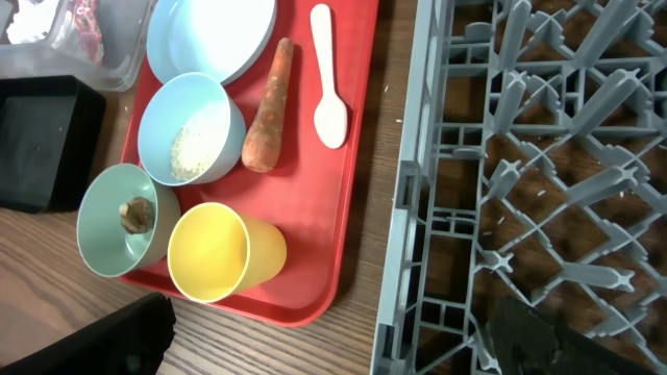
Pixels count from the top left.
1. need to line the fingers up with the grey rack at 439,60, which way, left or right?
A) left
B) right
B
2. Along the gripper frame's vertical axis, how far is the grey rack at 439,60 from where the gripper points?
A) down 0.052 metres
B) up 0.052 metres
B
3. How much more forward travel do the fingers need to be level with the carrot at 263,144?
A) 0.231 metres
B) 0.030 metres
C) 0.059 metres
D) 0.117 metres
A
4. From the tips of the fingers, how far forward along the approach axis is the grey rack at 439,60?
A) 0.129 metres
B) 0.084 metres
C) 0.307 metres
D) 0.199 metres
D
5. Is the carrot at 263,144 right of the gripper or left of it?
A) left
B) right
A
